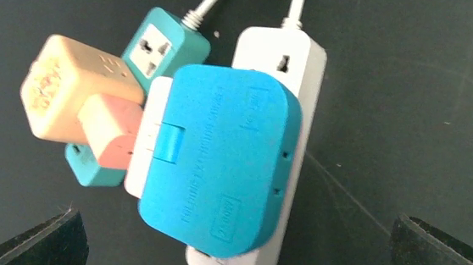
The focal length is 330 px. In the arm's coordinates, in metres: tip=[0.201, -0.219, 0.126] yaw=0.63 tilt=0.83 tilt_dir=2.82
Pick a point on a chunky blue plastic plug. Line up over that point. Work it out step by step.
Chunky blue plastic plug: at (219, 160)
Where the gripper would land: (257, 230)
Gap right in the image ~ -0.015 m
Gap up in the image ~ 0.022 m
Image right, in the arm's axes = (cos(yaw), sin(yaw)) = (cos(0.63), sin(0.63)) = (0.808, 0.589)
Image up, in the arm's axes = (-sin(yaw), cos(yaw)) = (-0.589, 0.808)
Move = gap right * image right + gap up * image up = -0.015 * (0.808, 0.589) + 0.022 * (-0.589, 0.808) = (-0.025, 0.009) m
Goal = tip + move = (0.201, -0.219) + (-0.025, 0.009) = (0.176, -0.210) m
Distance to move = sqrt((-0.025)**2 + 0.009**2) = 0.027 m
Already lined up (within 0.02 m)? 0.027 >= 0.02, so no
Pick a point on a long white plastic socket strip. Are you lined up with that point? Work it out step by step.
Long white plastic socket strip: at (291, 76)
Where the gripper would land: (257, 230)
Gap right in the image ~ -0.020 m (as if seen from straight overhead; perspective puts the point's pixel right of the landing spot)
Gap up in the image ~ 0.075 m
Image right, in the arm's axes = (cos(yaw), sin(yaw)) = (cos(0.63), sin(0.63)) = (0.808, 0.589)
Image up, in the arm's axes = (-sin(yaw), cos(yaw)) = (-0.589, 0.808)
Move = gap right * image right + gap up * image up = -0.020 * (0.808, 0.589) + 0.075 * (-0.589, 0.808) = (-0.060, 0.049) m
Goal = tip + move = (0.201, -0.219) + (-0.060, 0.049) = (0.141, -0.170) m
Distance to move = sqrt((-0.060)**2 + 0.049**2) = 0.077 m
Lined up (within 0.02 m)? 0.077 >= 0.02, so no
